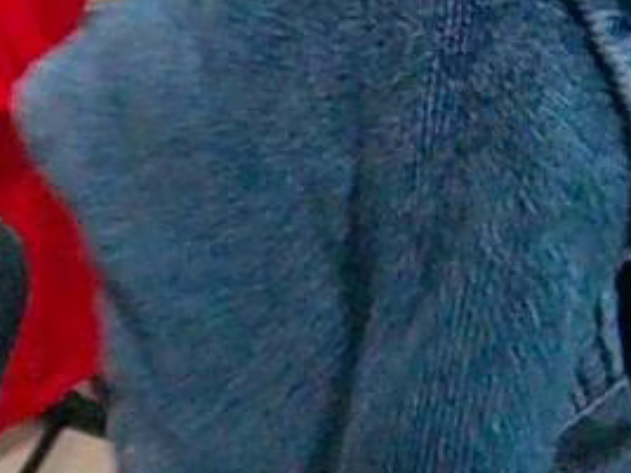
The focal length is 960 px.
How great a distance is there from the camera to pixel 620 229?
0.099m

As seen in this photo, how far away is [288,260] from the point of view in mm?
130

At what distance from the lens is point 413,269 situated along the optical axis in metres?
0.107

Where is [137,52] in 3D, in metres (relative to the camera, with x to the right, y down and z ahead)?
(-0.027, -0.028, 0.143)

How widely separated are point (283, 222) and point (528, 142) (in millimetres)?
43

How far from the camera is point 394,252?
0.112 m

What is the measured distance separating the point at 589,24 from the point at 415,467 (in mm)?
49

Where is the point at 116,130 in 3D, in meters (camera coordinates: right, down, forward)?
(-0.031, -0.016, 0.145)

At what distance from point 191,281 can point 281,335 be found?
17mm

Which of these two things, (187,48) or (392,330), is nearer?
(392,330)

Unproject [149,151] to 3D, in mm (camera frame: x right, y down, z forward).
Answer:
(-25, -13, 141)

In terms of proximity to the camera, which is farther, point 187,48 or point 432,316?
point 187,48

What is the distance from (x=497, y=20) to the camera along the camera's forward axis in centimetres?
10.7

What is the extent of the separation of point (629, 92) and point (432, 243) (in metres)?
0.025

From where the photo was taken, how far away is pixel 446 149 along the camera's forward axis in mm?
108

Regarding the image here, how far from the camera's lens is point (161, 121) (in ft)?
0.457

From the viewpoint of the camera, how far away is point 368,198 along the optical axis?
0.403ft

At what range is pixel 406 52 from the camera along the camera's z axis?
4.46 inches

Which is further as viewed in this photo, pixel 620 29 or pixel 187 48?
pixel 187 48

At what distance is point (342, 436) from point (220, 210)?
3.7 centimetres

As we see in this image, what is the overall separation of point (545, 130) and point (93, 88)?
7.7 centimetres
